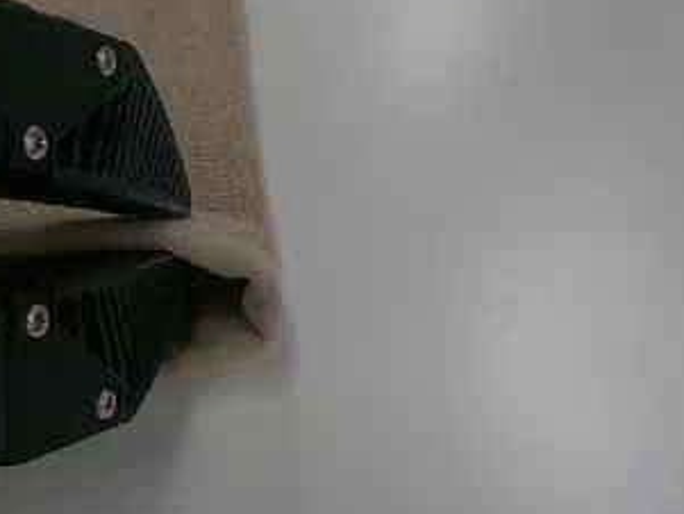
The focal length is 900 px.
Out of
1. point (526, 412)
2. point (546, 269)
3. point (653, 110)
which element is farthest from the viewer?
point (653, 110)

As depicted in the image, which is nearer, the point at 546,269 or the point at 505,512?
the point at 505,512

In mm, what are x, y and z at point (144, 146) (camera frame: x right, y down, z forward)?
(-35, -20, 169)

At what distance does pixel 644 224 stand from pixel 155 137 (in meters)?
0.218

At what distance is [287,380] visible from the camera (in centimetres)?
22.4

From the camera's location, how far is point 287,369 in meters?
0.227

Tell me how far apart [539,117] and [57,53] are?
0.253m

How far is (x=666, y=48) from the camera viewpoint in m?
0.475

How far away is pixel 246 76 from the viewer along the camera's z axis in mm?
294

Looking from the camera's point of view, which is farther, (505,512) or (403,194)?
(403,194)

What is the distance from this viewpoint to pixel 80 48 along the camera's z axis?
152 mm

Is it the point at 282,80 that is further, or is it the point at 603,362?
the point at 282,80

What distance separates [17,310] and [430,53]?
0.271 metres

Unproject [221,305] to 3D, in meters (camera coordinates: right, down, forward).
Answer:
(-0.028, 0.011, 0.221)

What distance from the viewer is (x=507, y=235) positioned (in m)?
0.297

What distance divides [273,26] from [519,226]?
123 millimetres

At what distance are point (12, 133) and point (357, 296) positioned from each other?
130 mm

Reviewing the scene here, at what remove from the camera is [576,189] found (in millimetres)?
333

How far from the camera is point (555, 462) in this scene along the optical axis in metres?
0.231

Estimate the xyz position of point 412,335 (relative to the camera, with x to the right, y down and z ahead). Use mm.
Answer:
(20, 22, 249)

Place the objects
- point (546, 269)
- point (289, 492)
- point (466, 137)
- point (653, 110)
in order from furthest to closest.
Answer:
point (653, 110)
point (466, 137)
point (546, 269)
point (289, 492)

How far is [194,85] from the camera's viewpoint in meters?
0.280

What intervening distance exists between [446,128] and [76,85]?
20.2 centimetres
